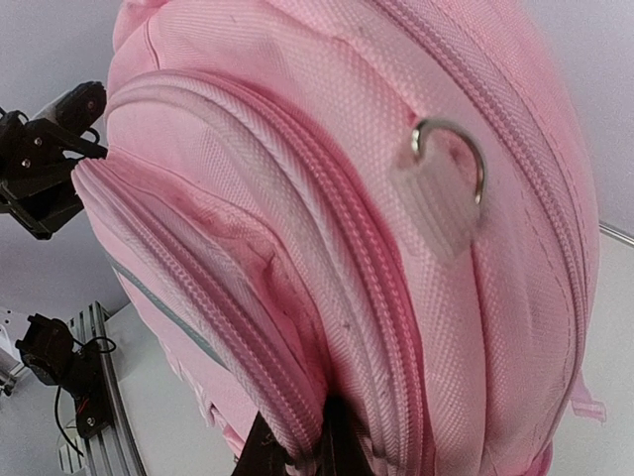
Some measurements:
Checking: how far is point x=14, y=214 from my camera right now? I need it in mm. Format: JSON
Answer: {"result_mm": 204}
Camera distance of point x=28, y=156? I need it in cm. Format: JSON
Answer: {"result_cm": 18.8}
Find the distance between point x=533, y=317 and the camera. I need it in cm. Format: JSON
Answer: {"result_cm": 7.3}
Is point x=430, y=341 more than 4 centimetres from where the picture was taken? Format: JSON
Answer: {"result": true}
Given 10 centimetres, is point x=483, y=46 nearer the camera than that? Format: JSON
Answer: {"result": true}
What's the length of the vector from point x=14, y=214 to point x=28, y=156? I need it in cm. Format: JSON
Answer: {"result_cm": 5.4}
